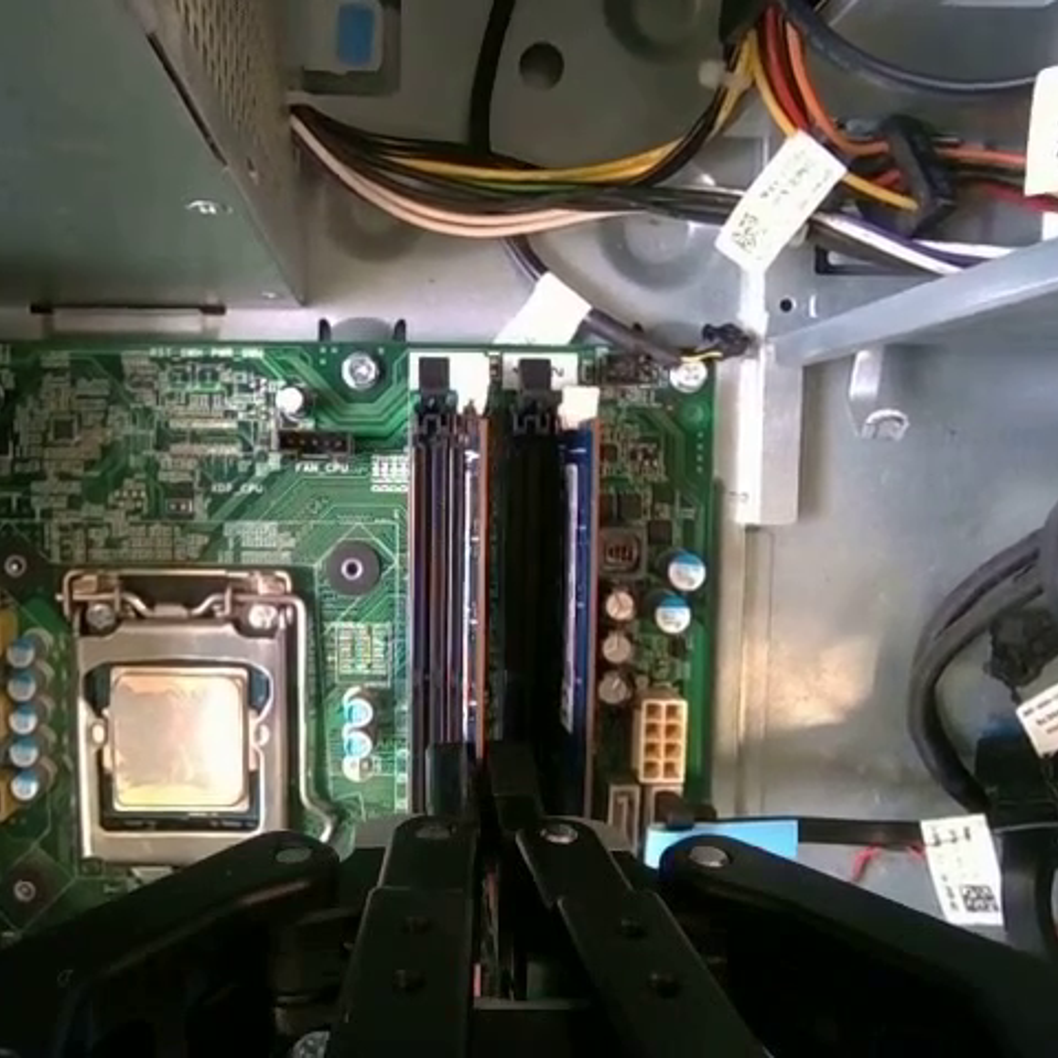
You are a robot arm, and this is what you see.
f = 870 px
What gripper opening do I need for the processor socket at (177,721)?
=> 3.0 centimetres
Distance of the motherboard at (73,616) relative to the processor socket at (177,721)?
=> 3.2 centimetres
